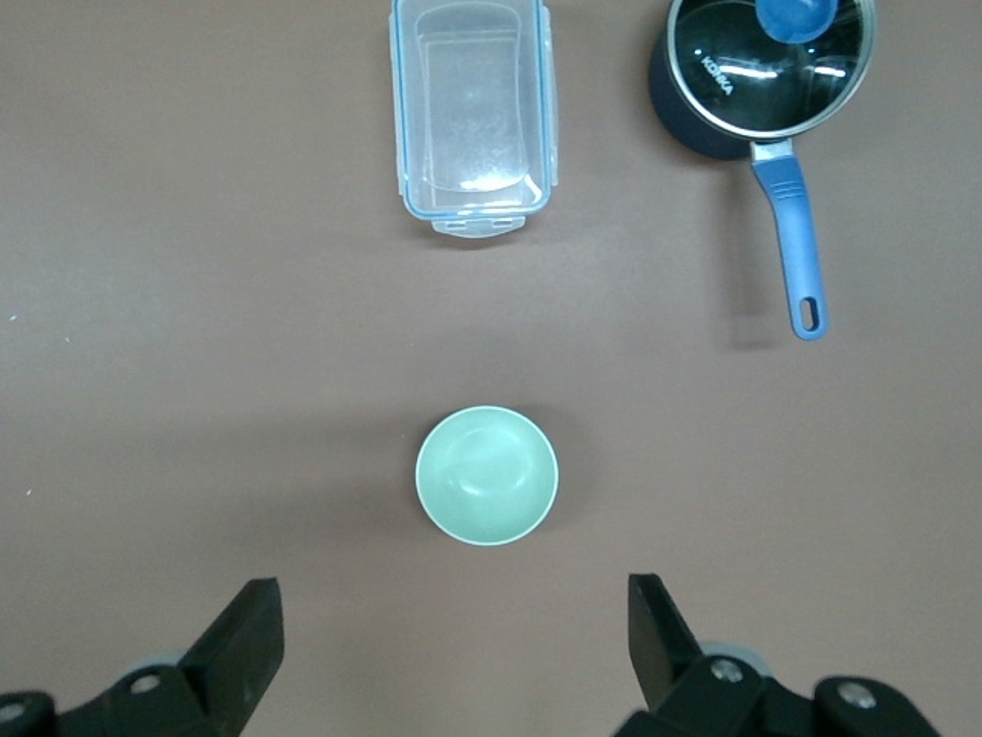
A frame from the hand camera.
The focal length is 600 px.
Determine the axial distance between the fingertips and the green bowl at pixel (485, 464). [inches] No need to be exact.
17 inches
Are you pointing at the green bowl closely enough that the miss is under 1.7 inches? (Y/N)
N
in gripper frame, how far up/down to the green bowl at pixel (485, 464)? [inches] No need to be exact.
down 3 inches
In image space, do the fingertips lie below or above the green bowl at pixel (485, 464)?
below
